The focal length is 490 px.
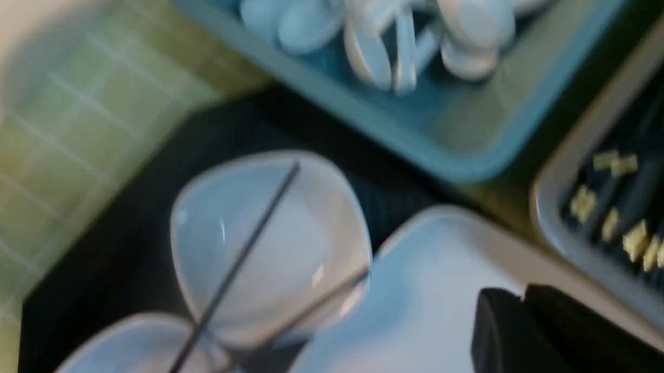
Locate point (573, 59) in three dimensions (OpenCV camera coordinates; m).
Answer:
(0.131, -0.069, 0.266)

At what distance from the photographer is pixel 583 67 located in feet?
1.170

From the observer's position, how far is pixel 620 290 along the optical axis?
25.6cm

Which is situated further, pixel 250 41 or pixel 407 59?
pixel 407 59

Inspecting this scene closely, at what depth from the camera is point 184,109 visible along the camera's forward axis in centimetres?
35.4

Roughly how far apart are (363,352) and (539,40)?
0.780 feet

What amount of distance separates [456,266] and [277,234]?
125 millimetres

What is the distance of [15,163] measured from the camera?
0.350 metres

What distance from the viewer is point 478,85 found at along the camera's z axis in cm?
34.3

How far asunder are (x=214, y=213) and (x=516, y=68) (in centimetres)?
22.0

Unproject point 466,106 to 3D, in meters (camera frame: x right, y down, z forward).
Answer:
(0.094, -0.056, 0.345)

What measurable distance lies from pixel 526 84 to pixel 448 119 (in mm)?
68

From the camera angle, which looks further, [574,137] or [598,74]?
[598,74]

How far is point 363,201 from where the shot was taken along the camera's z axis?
13.62 inches

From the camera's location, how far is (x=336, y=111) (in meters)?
0.272

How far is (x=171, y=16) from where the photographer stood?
361 mm

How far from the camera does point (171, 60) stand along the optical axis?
1.172ft

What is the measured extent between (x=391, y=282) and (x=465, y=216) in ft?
0.219

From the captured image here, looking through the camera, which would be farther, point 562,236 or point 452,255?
point 452,255

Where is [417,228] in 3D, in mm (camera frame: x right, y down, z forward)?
(58, 29, 334)

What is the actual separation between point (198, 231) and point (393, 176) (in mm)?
138
